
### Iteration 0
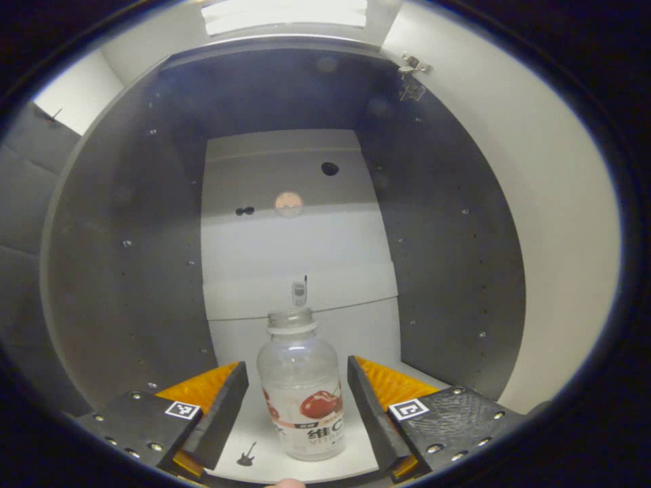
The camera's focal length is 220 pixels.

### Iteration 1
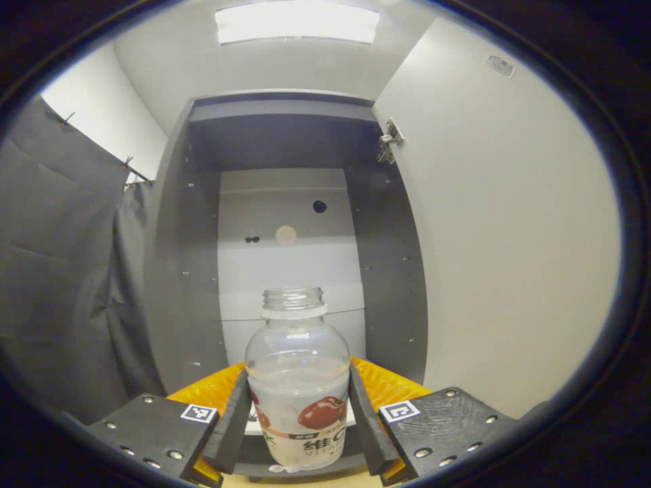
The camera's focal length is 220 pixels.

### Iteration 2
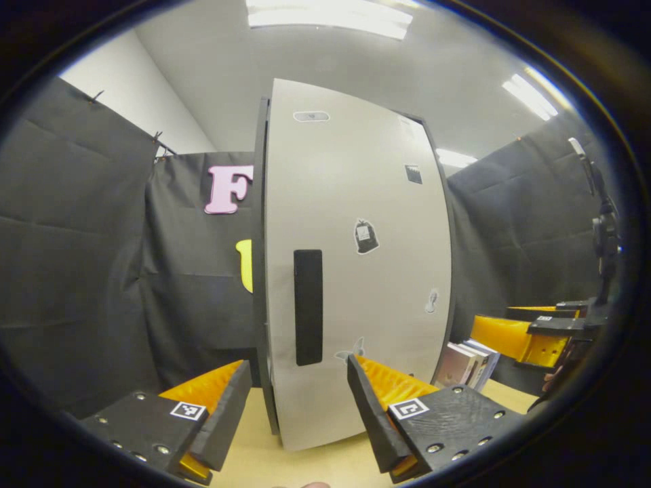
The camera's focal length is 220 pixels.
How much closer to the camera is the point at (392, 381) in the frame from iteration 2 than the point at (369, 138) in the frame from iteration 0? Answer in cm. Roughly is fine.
33 cm
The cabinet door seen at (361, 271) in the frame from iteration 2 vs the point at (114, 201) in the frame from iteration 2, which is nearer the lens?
the cabinet door seen at (361, 271) in the frame from iteration 2
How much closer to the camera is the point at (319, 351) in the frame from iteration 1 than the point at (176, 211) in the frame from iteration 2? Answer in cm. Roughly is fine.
81 cm
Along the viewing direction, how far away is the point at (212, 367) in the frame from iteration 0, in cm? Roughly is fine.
approx. 29 cm
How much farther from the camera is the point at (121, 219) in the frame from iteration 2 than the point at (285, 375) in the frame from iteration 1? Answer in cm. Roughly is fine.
56 cm
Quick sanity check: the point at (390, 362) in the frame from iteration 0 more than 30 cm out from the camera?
yes
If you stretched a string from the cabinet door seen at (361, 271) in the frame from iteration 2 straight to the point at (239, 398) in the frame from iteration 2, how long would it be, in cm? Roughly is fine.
approx. 28 cm
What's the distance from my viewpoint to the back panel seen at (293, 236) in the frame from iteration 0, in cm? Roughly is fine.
approx. 41 cm
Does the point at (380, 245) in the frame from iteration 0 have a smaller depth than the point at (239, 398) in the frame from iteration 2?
no
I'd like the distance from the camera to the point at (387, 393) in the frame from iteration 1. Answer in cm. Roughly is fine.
approx. 9 cm
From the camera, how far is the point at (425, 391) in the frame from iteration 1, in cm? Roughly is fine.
approx. 8 cm
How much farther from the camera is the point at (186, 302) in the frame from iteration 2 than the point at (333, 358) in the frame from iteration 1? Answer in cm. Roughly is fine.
71 cm
